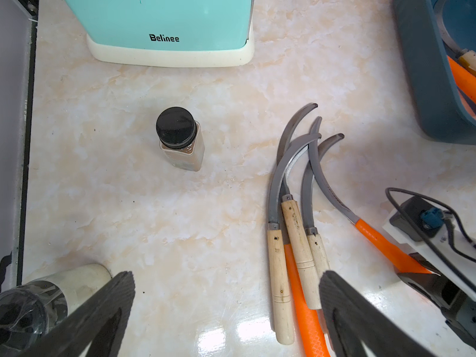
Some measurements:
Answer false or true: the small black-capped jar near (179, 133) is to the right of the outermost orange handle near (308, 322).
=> false
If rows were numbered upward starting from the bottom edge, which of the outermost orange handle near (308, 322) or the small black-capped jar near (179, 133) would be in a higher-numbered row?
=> the small black-capped jar
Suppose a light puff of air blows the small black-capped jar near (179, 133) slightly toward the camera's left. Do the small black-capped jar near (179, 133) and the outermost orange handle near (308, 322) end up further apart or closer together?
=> further apart
